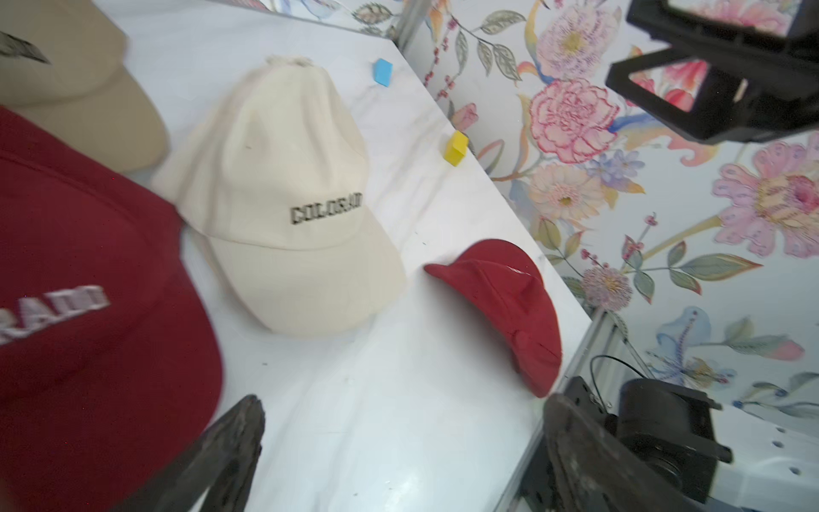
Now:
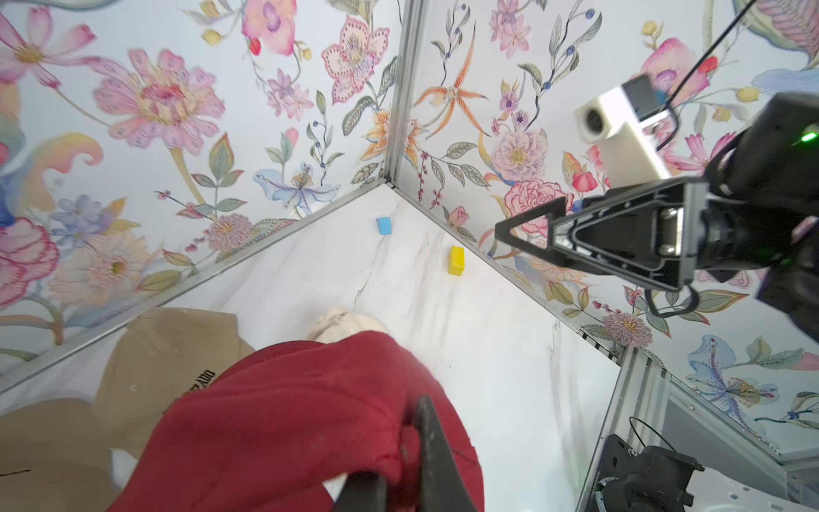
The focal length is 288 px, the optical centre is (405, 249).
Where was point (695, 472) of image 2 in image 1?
[713, 412]
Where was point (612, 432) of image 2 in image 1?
[576, 374]
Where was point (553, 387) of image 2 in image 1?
hidden
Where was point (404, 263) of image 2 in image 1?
[395, 121]
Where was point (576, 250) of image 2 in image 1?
moved
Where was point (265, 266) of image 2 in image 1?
[203, 17]
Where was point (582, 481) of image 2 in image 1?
[542, 411]
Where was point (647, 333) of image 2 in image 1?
[626, 295]
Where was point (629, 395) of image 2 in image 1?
[594, 349]
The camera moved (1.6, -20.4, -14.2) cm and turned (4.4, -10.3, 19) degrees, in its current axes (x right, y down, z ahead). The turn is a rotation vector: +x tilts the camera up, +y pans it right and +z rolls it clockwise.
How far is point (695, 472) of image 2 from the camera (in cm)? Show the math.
Same point in image 1: (713, 412)
Lens distortion: small, but non-square pixels can throw off triangulation
Depth ≈ 34.8 cm
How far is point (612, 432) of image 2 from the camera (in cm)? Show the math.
Same point in image 1: (576, 374)
Lens distortion: small, but non-square pixels can throw off triangulation
Depth ≈ 51.8 cm
